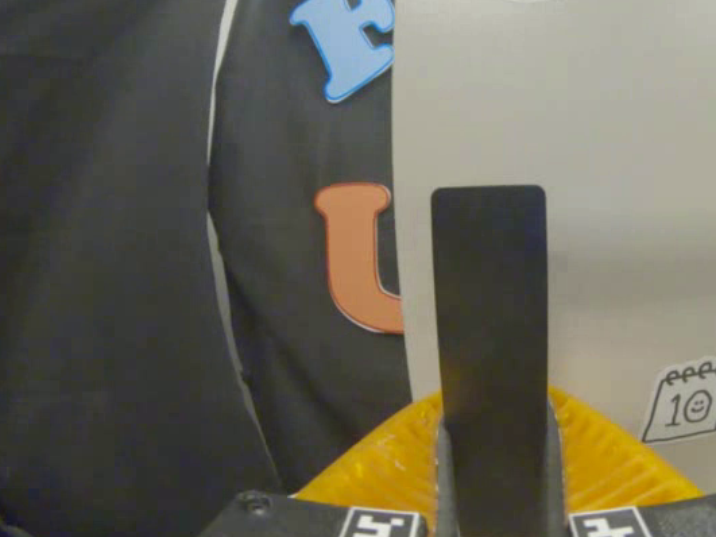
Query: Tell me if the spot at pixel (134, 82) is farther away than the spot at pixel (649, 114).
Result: yes
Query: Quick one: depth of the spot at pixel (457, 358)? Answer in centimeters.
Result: 12.2 centimeters
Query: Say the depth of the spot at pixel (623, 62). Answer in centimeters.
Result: 12.1 centimeters
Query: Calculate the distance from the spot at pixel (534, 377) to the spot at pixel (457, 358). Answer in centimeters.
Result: 2.3 centimeters
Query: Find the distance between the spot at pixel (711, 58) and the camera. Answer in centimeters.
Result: 10.7 centimeters
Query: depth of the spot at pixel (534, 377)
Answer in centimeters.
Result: 11.6 centimeters
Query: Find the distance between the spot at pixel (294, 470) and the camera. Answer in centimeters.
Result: 109.0 centimeters
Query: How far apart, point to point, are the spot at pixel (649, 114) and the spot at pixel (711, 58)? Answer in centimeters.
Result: 4.0 centimeters
